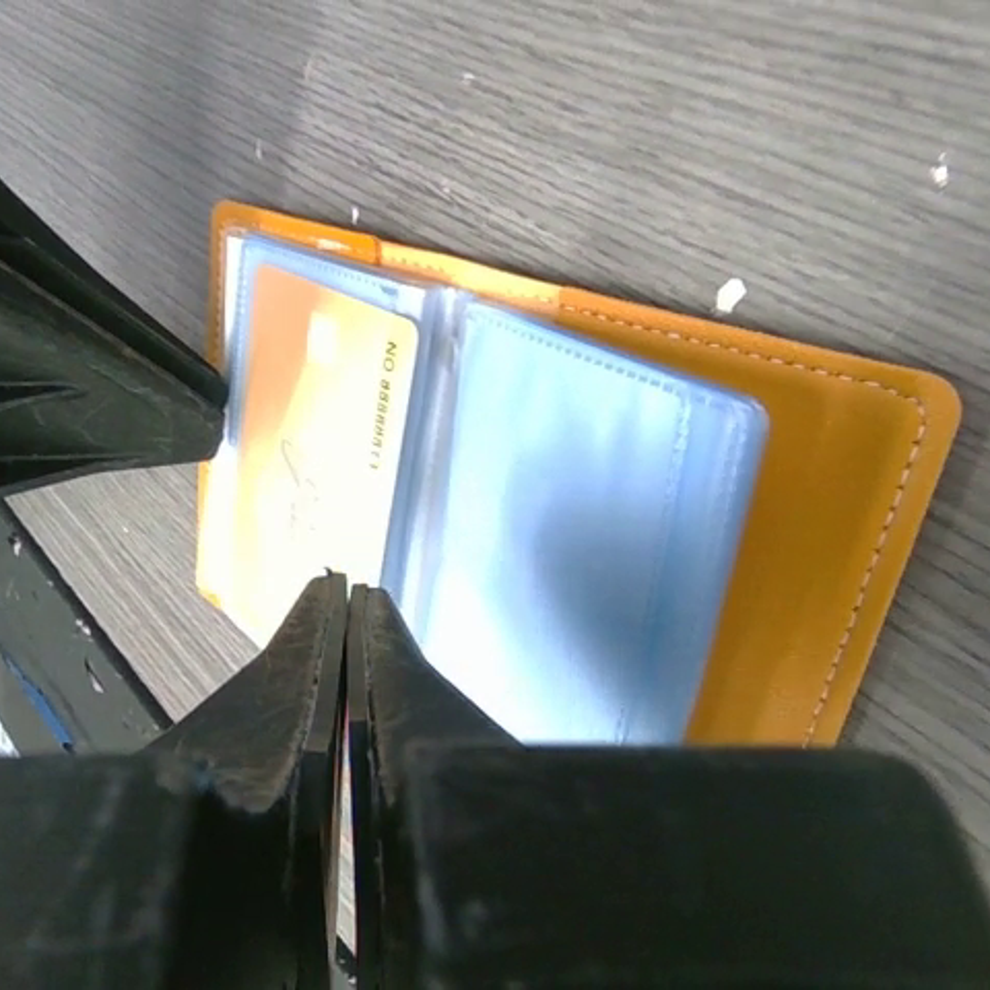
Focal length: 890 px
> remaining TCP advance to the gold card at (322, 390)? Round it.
~5 centimetres
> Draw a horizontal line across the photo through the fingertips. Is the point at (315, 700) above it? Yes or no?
no
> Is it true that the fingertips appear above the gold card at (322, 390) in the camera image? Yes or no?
no
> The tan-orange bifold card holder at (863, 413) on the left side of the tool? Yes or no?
no
